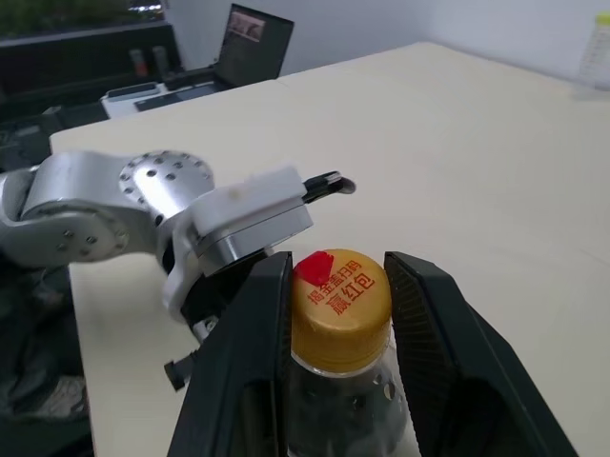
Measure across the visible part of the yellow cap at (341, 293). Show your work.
Real size ≈ 3.1 cm
Edges: (341, 249), (341, 372)
Size in the image = 372 - 249 = 123 px
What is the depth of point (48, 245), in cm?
21.4
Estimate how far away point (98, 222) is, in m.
0.212
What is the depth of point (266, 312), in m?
0.071
